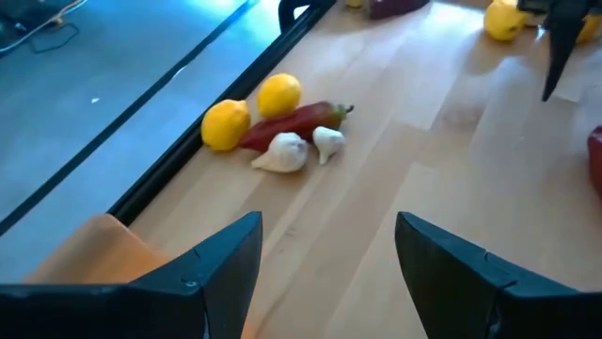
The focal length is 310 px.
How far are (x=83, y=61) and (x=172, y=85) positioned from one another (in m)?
0.77

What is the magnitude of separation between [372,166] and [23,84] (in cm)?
248.2

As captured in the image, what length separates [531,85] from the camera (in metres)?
0.39

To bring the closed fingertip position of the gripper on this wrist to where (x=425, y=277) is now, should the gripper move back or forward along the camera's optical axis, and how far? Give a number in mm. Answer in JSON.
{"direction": "back", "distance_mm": 25}

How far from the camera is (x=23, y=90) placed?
1878mm

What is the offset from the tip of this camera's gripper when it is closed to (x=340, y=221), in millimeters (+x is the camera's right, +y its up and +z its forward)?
(29, -33, 211)

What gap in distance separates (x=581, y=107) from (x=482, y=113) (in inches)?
4.48

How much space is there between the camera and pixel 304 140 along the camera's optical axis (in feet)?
1.14

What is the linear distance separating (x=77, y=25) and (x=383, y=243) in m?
2.84

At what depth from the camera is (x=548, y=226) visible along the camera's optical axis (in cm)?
29.5

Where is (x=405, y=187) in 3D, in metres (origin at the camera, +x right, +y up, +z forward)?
(0.112, -0.017, 0.332)

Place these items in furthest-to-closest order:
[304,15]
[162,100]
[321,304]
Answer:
[162,100]
[304,15]
[321,304]

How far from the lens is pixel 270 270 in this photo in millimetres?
301

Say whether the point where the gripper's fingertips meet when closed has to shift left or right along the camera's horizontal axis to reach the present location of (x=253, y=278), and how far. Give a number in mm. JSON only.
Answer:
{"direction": "left", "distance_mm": 26}

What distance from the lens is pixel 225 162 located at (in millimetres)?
375

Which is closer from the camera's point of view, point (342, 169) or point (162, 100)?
point (342, 169)

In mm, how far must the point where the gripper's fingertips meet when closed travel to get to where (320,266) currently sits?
203

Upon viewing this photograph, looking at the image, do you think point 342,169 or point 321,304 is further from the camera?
point 342,169

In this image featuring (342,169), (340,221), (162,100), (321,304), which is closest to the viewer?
(321,304)

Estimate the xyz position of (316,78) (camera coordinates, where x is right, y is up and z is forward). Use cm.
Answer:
(1.9, 13.4, 43.5)

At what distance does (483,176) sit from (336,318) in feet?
0.71

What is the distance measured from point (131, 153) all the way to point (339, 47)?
136.3 cm

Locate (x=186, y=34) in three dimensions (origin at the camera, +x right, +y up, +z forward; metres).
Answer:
(-0.778, 0.918, 2.017)

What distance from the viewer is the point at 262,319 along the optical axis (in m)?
0.28

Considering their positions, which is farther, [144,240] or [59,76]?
[59,76]

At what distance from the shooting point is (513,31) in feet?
1.37

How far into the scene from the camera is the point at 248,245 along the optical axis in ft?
0.28
